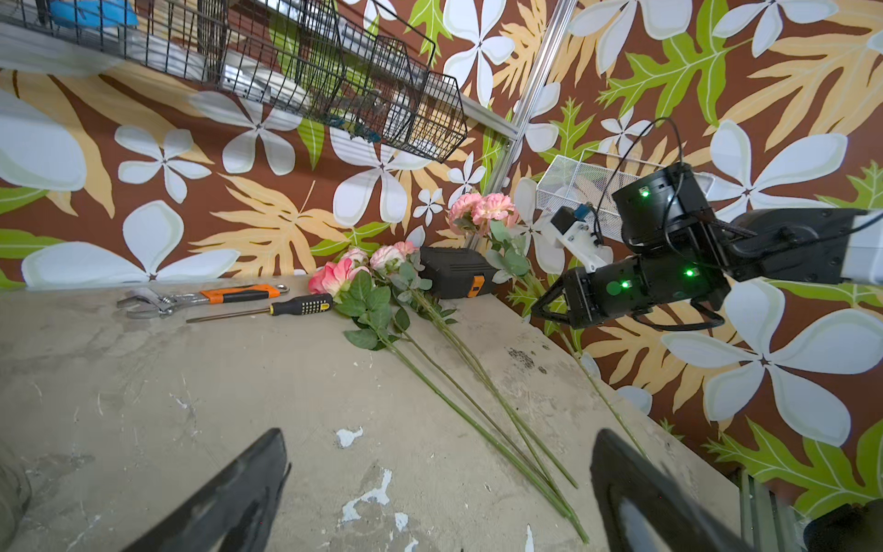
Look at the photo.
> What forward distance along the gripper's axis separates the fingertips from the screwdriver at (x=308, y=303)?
35.4 centimeters.
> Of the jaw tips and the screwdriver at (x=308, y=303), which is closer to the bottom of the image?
The jaw tips.
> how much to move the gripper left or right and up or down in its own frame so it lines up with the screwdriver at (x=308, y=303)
20.7 centimeters to the left / 17.3 centimeters down.
